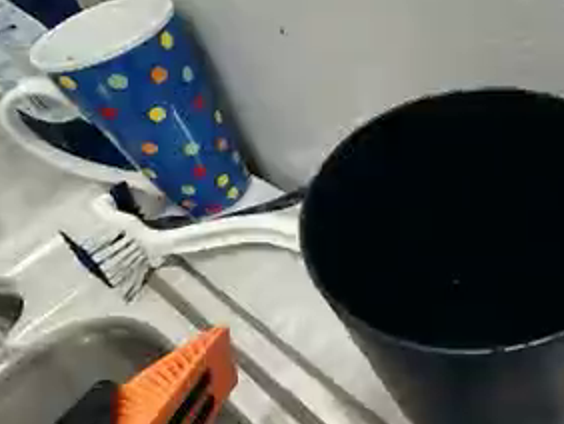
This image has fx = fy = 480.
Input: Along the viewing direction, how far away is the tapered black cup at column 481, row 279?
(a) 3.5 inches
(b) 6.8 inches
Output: (b) 6.8 inches
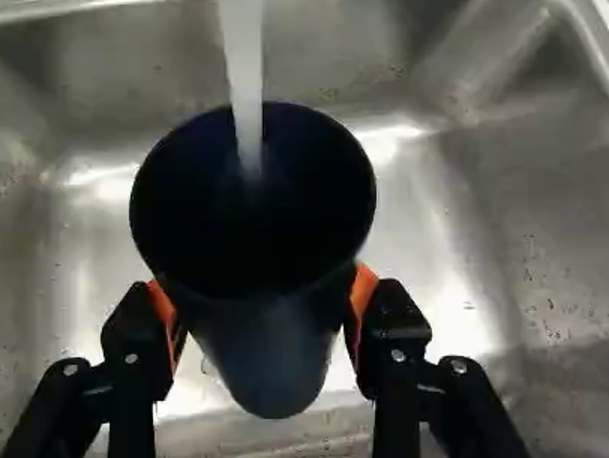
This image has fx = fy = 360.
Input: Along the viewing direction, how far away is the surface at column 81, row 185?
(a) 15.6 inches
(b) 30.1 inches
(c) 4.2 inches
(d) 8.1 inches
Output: (a) 15.6 inches
